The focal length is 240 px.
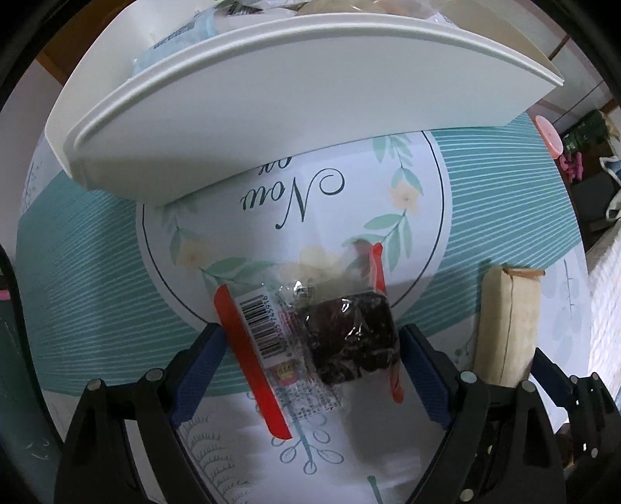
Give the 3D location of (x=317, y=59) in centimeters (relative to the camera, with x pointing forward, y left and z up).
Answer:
(6.0, -0.3, 6.9)

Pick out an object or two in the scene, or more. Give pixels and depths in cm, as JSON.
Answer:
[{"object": "brownie pack", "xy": [330, 337], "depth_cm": 8.7}]

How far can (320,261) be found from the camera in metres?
0.103

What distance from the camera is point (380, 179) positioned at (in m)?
0.107

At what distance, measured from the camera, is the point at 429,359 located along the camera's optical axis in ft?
0.240

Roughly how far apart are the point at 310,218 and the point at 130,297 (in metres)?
0.105

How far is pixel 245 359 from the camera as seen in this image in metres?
0.096

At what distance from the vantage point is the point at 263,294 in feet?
0.331

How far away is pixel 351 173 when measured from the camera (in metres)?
0.108

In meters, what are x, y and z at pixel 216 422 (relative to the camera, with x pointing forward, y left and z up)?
(0.095, 0.047, -0.081)

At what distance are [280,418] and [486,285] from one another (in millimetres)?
122

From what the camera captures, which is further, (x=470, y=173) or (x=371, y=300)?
(x=470, y=173)

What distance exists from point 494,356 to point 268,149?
0.490ft

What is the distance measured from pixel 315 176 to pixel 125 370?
5.90 inches

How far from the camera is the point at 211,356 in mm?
87

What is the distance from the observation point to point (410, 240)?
0.104m
